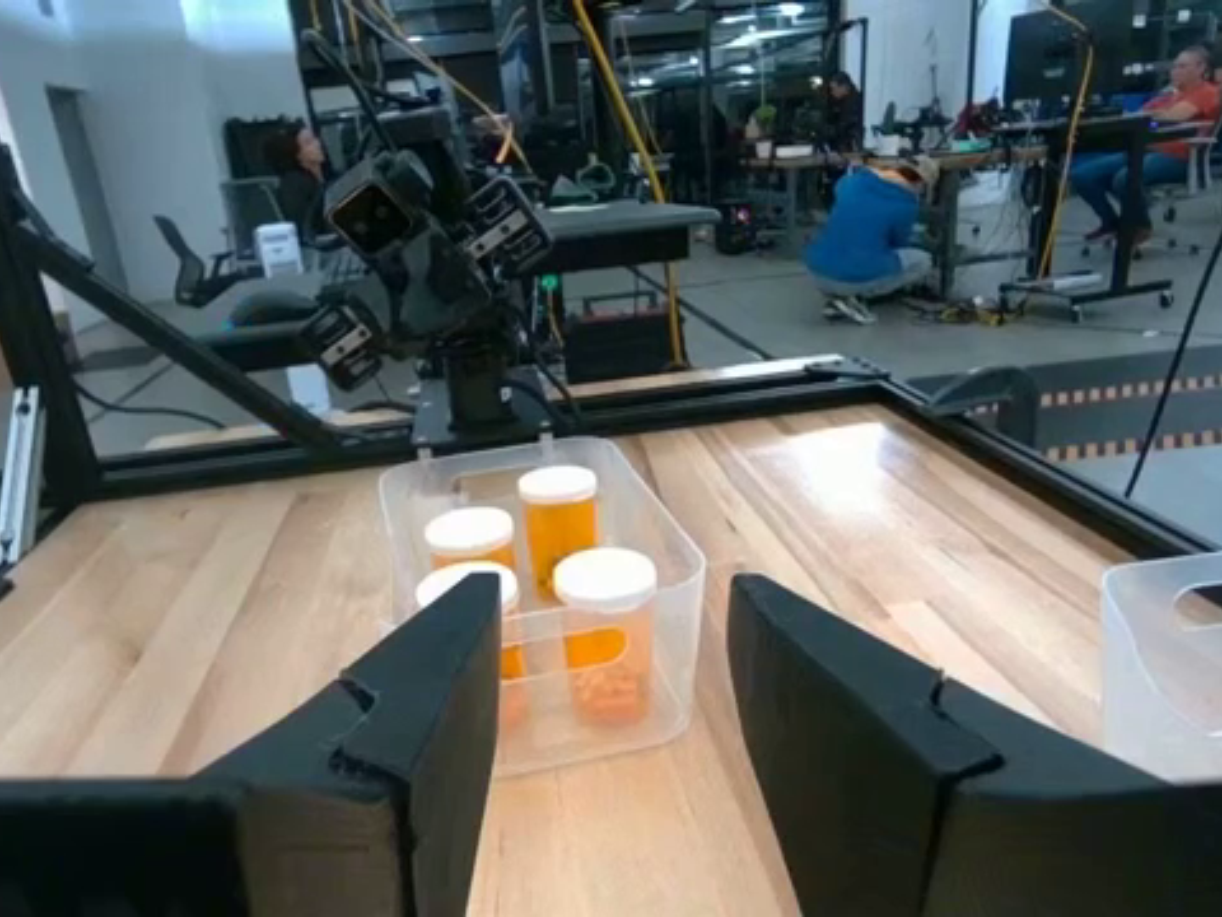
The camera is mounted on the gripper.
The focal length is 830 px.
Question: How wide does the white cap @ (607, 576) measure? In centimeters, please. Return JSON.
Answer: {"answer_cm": 4.3}

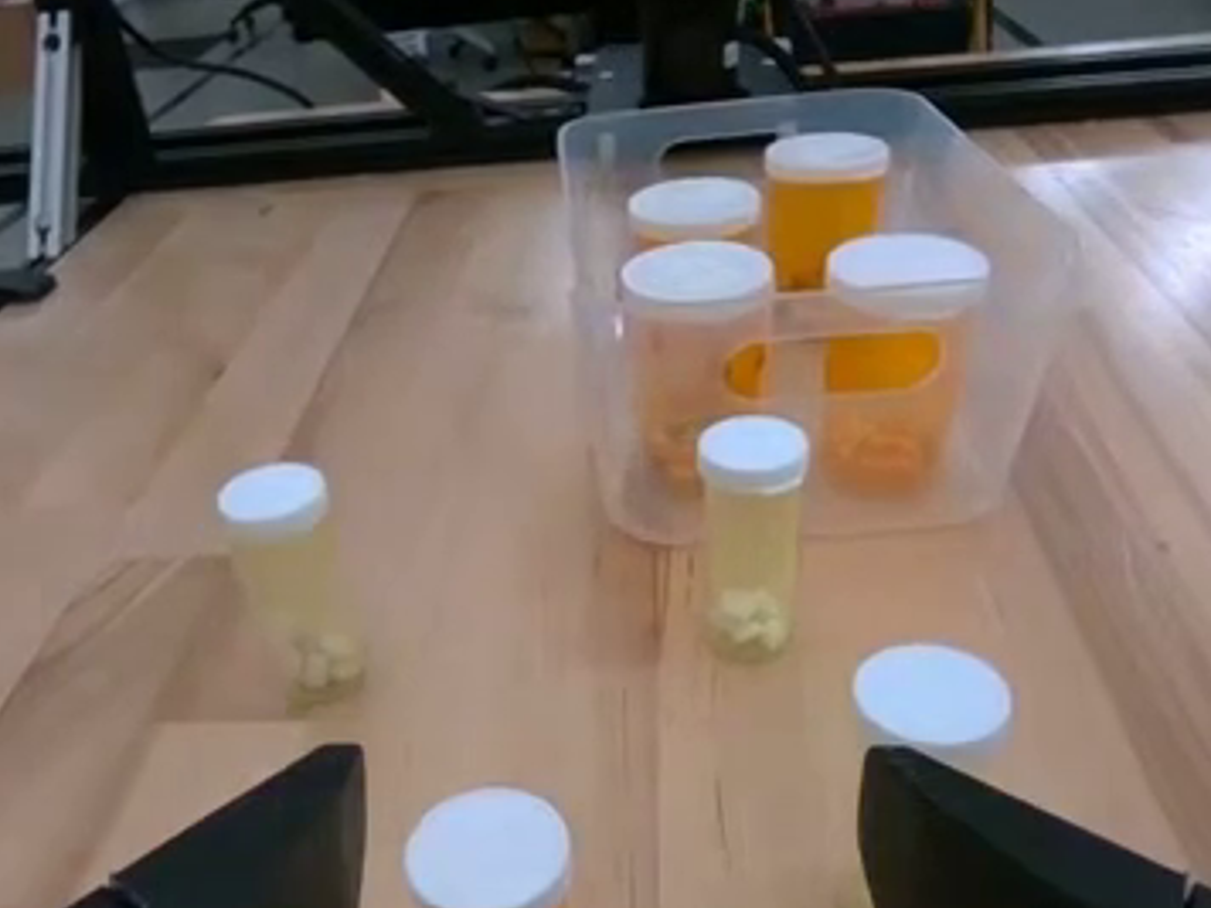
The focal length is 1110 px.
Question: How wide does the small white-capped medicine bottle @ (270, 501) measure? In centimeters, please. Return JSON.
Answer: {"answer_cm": 2.3}

